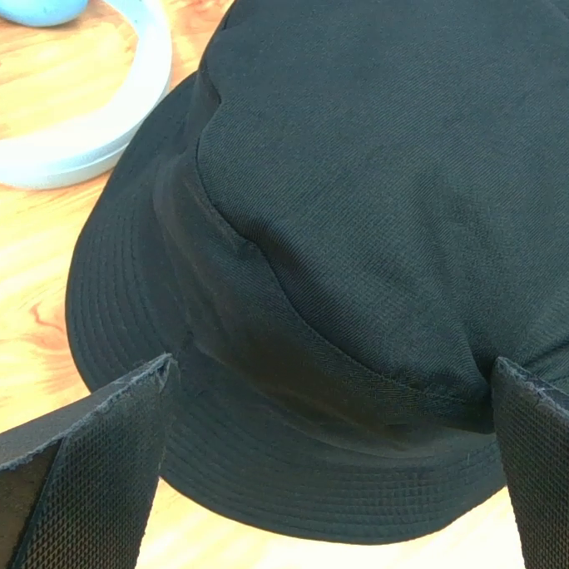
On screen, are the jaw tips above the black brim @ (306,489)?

yes

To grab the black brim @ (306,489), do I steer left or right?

left

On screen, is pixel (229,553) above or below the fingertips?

below

